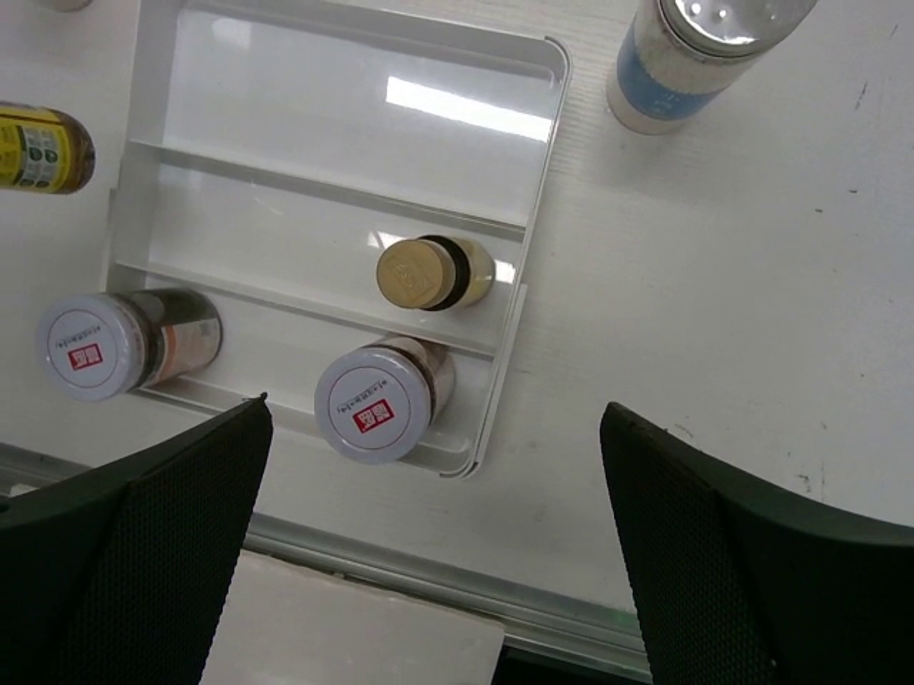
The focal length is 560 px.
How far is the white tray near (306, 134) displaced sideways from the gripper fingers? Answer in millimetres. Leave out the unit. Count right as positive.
-96
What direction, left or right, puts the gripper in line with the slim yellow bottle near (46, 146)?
left
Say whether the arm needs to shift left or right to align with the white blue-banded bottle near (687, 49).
right
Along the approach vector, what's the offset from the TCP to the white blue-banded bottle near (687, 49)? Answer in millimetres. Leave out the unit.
149
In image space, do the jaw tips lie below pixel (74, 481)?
no
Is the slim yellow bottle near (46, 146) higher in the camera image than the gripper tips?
yes
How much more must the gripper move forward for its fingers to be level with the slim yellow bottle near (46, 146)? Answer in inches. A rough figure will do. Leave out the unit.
6
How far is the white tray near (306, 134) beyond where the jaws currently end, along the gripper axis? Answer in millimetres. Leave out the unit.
264
